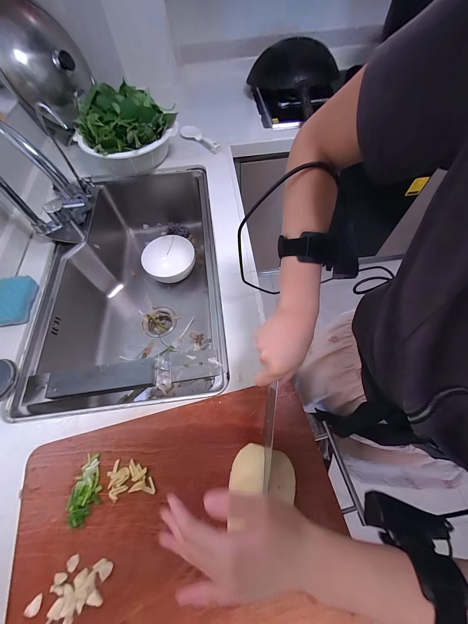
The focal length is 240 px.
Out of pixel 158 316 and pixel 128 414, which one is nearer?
pixel 128 414

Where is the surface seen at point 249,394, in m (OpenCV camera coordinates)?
(0.026, 0.139, 0.403)

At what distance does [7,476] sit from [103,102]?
3.004 feet

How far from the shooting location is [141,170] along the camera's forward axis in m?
0.760

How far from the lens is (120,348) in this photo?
2.406ft

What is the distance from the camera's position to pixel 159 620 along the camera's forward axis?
0.286 meters

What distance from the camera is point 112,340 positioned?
751 mm

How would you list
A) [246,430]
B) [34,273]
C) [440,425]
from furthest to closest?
[34,273]
[246,430]
[440,425]

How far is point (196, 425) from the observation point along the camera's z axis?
0.384 metres

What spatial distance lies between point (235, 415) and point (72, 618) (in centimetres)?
30.0

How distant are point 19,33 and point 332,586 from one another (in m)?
1.279

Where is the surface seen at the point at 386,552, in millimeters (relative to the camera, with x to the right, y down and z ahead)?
(134, 212, 209)

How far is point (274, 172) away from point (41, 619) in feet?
3.568

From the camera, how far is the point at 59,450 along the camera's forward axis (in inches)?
14.93

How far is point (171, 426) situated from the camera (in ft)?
1.265

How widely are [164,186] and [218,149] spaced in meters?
0.224

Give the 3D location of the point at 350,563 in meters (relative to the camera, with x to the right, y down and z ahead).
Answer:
(0.097, 0.209, 0.198)

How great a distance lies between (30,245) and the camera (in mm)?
632

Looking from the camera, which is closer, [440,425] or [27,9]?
[440,425]

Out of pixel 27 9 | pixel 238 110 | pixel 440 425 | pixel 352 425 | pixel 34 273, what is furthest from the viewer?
pixel 238 110

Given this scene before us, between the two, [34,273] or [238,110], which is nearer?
[34,273]

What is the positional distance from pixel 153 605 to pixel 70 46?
4.518 feet

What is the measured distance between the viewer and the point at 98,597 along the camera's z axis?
0.295m
